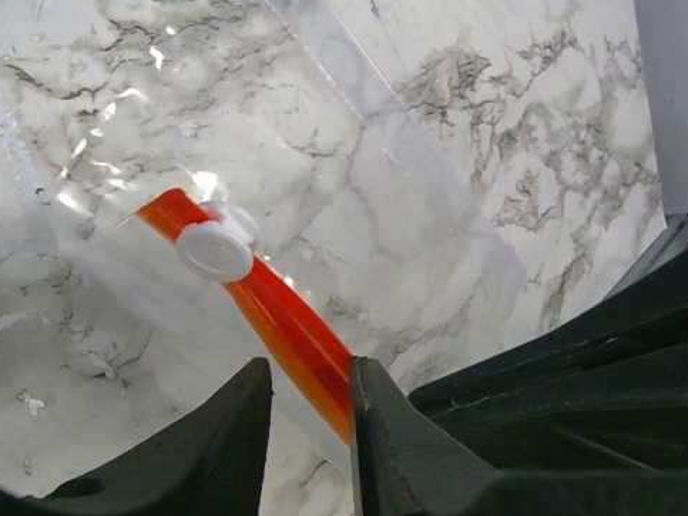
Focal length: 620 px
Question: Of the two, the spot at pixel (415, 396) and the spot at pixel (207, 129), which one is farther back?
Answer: the spot at pixel (207, 129)

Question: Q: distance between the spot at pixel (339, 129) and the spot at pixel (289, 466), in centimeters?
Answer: about 15.3 centimetres

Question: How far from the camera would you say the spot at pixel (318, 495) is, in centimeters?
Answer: about 26.8 centimetres

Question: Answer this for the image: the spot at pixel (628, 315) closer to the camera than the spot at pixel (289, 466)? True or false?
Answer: true

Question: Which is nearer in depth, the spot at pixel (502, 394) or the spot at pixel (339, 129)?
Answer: the spot at pixel (502, 394)

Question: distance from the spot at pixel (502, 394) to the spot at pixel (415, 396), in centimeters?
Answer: about 2.2 centimetres

